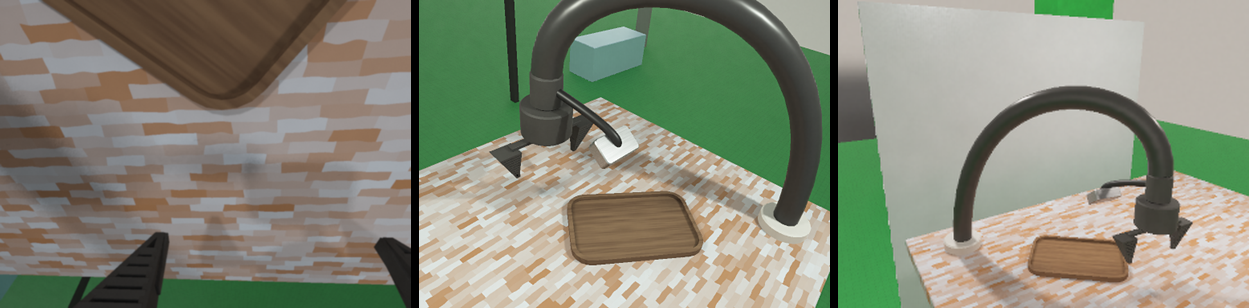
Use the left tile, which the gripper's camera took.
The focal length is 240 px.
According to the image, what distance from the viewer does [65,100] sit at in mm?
170

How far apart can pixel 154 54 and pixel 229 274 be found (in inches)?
11.02

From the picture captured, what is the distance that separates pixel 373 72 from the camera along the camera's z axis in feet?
0.481

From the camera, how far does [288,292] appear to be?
188.2cm

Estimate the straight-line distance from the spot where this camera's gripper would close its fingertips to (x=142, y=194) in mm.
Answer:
139

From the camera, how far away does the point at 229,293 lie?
1956 mm

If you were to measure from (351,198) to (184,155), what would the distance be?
15.4 centimetres

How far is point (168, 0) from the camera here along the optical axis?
5.01 inches

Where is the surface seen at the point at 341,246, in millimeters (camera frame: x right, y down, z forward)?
(147, 100, 257)

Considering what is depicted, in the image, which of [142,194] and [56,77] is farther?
[142,194]

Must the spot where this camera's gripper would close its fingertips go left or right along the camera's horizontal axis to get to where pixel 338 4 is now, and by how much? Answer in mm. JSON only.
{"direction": "right", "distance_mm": 31}

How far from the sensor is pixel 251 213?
233mm

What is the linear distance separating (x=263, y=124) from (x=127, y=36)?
106 millimetres

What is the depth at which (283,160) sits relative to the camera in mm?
192

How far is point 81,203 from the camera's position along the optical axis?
0.784ft

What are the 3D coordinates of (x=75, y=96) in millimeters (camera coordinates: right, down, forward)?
(-92, -41, 168)

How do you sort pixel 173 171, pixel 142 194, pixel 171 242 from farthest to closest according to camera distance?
pixel 171 242 → pixel 142 194 → pixel 173 171

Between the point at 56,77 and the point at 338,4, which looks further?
the point at 56,77

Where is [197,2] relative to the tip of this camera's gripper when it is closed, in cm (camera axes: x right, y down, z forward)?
(-3.9, -12.7, 0.2)

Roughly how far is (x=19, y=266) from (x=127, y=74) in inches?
13.40

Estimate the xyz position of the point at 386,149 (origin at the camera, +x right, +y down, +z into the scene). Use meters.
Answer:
(0.137, -0.004, 0.179)

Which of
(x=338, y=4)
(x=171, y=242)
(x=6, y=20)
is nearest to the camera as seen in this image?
(x=338, y=4)

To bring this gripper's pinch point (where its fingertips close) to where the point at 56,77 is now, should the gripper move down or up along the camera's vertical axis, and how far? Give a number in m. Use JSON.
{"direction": "up", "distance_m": 0.097}

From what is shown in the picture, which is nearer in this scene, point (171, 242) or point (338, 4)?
point (338, 4)

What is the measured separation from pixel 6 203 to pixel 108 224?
105 mm

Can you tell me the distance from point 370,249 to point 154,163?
9.83 inches

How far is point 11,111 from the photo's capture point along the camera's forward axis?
0.179 m
